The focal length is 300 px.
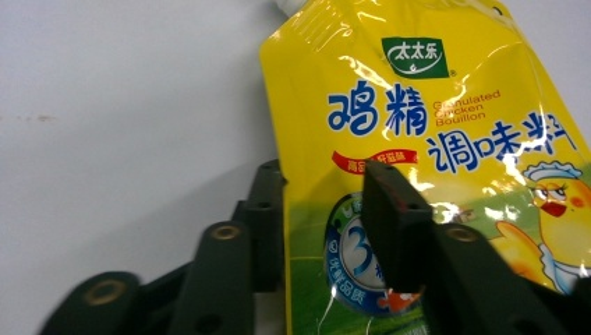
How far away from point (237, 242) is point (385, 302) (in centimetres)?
4.8

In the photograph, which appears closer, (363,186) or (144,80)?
(363,186)

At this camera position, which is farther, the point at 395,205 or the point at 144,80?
the point at 144,80

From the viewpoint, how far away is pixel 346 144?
97 mm

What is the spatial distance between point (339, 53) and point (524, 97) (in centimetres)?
7.7

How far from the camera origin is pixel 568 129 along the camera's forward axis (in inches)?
4.55

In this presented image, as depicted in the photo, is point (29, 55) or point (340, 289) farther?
point (29, 55)

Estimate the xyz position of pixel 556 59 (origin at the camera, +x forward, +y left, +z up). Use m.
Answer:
(0.171, -0.148, 0.062)

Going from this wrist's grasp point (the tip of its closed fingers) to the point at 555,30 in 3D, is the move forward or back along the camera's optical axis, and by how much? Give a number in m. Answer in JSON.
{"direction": "forward", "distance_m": 0.064}

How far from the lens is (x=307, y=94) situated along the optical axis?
9.9 cm

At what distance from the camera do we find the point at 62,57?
10.8 cm

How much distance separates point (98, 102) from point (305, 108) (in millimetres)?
74

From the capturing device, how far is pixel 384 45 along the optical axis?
0.113 m

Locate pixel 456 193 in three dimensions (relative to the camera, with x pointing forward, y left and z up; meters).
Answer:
(0.101, -0.054, -0.009)

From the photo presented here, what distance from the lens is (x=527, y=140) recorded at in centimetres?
11.1

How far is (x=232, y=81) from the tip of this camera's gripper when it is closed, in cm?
5.5

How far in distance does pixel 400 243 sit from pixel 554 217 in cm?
7.3

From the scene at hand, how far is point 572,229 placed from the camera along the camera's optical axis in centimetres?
10.3

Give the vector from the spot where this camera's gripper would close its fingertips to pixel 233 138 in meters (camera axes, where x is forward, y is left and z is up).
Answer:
(0.001, 0.033, 0.018)

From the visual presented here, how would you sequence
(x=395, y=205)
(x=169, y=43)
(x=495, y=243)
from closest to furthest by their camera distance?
(x=395, y=205), (x=495, y=243), (x=169, y=43)

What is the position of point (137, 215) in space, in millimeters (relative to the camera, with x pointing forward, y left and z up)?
(100, 52, -16)

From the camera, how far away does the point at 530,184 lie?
0.105 meters

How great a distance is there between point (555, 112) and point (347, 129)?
8.7 cm

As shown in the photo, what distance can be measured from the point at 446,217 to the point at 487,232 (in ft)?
0.044

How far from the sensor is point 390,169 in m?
0.089

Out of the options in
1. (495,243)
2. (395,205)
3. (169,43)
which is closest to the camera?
(395,205)

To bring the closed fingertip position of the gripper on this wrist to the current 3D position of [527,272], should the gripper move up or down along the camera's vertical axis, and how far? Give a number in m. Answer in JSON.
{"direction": "down", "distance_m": 0.026}
